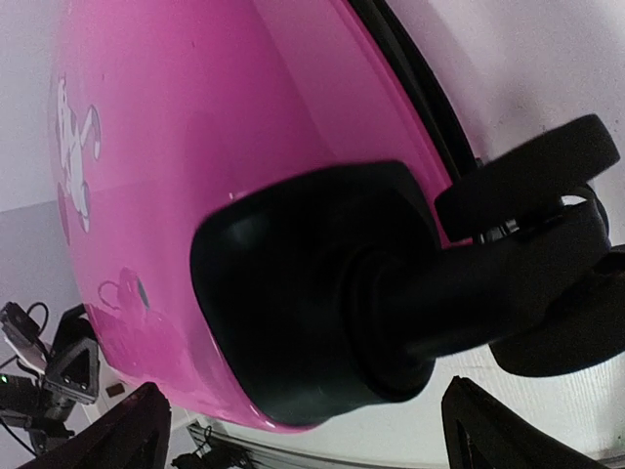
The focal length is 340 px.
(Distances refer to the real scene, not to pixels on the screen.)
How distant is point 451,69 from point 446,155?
5.55 inches

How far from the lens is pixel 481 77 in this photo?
213mm

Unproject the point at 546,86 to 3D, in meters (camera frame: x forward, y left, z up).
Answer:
(0.181, -0.172, 0.107)

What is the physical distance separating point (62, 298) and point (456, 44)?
0.98 meters

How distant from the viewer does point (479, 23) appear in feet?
0.66

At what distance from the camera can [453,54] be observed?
0.22m

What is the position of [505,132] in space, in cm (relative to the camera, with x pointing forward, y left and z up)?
(21.2, -14.9, 7.7)

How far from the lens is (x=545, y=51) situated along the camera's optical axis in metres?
0.17

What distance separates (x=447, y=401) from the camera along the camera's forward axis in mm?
93

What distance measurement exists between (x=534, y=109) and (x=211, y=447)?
95.0 centimetres

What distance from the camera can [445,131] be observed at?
0.14 metres

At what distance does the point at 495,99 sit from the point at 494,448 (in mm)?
235

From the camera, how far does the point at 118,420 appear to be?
6.6 cm

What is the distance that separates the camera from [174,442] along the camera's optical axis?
0.80 m

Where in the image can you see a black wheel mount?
[312,293]

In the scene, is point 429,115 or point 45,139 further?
point 45,139

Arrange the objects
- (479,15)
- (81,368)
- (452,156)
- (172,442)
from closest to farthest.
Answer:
(452,156)
(479,15)
(81,368)
(172,442)

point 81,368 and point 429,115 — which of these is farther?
point 81,368
